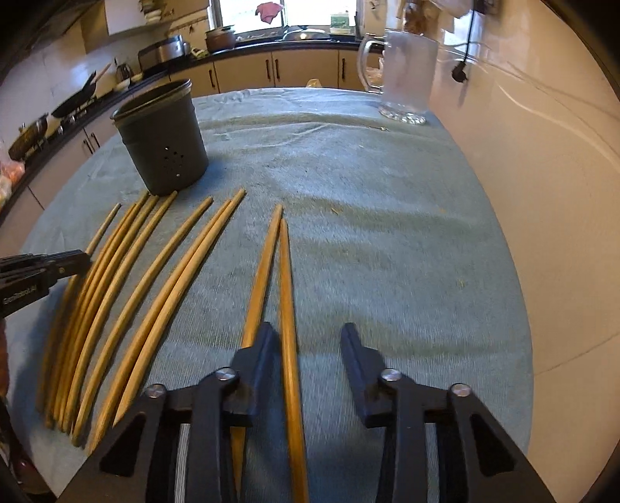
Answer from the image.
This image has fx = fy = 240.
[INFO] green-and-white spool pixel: not in view
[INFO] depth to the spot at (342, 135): 25 cm
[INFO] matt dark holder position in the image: (162, 139)
